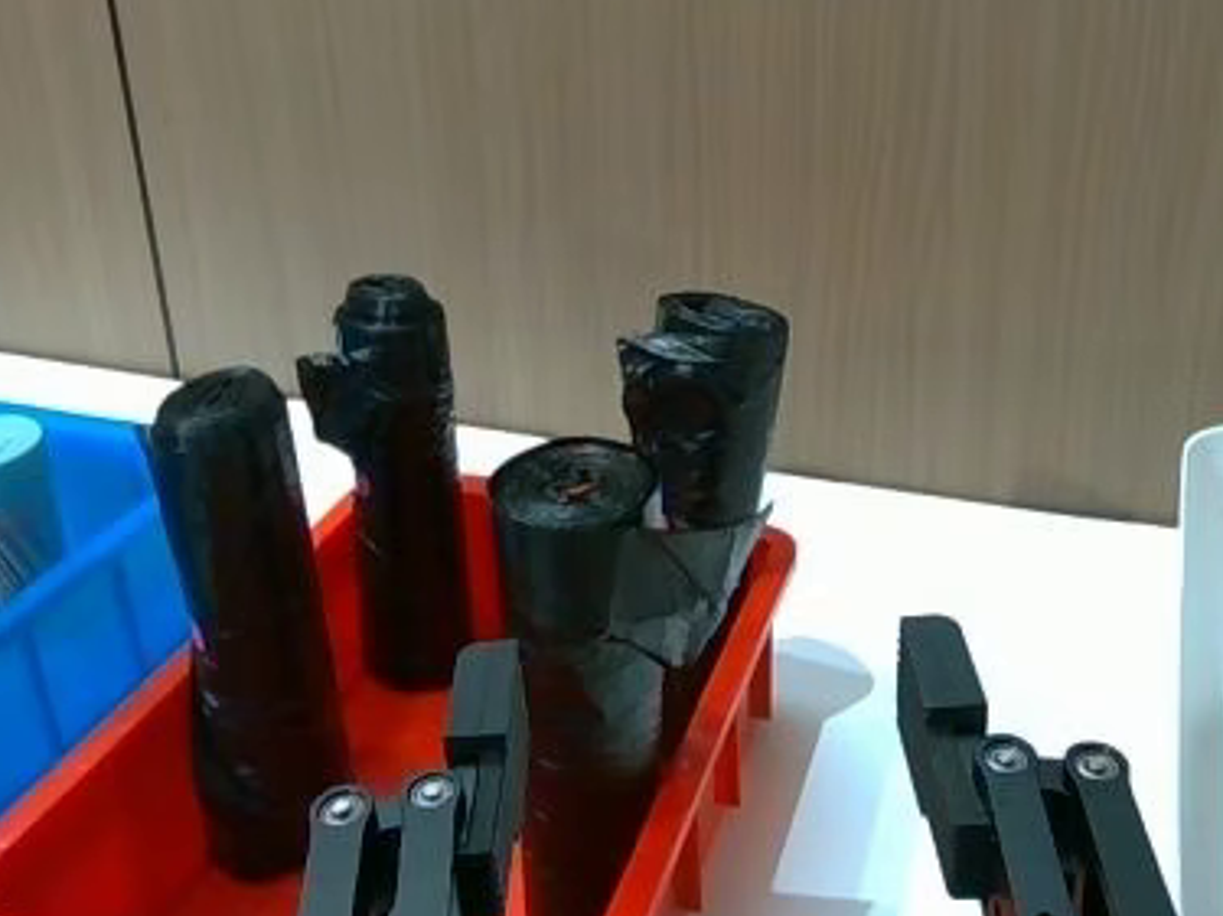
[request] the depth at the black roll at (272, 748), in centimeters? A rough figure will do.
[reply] I'd say 39 cm.
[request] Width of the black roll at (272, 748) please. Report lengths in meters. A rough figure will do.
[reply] Something like 0.04 m.
